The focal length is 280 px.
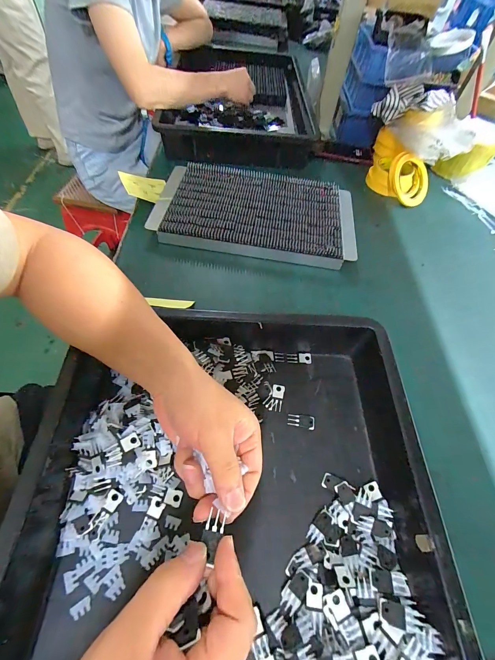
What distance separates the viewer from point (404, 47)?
638mm

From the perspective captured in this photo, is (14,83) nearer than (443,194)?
No

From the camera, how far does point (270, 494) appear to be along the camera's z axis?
316mm

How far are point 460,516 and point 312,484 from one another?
167 millimetres

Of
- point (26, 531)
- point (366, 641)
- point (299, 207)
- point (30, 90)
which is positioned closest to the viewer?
point (366, 641)

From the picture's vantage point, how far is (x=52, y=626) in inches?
9.67

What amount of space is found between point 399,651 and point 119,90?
1091 millimetres

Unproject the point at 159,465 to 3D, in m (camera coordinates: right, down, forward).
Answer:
(-0.095, 0.146, 0.305)

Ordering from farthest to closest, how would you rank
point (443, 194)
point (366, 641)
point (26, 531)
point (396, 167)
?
point (443, 194) → point (396, 167) → point (26, 531) → point (366, 641)

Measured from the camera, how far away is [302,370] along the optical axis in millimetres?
392

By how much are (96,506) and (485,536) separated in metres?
0.420

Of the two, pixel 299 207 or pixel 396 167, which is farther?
pixel 396 167

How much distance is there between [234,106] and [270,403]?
779 mm

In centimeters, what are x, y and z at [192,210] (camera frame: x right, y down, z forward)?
(-10.3, -22.2, 52.6)

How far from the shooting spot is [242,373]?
0.362 metres

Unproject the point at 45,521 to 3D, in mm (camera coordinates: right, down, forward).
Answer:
(-198, 188, 278)

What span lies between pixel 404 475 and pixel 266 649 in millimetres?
210

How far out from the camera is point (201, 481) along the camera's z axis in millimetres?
230

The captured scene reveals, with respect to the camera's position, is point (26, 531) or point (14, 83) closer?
point (26, 531)

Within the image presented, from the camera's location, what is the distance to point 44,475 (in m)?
0.287

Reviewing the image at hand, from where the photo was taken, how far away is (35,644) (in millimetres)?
238

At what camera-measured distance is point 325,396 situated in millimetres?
376

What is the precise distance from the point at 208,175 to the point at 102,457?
545 millimetres
